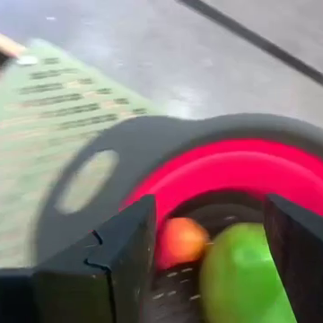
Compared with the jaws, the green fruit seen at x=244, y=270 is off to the right.
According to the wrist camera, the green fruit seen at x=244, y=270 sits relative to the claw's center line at 49 mm down.
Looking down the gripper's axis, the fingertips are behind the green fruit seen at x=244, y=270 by 23 mm.
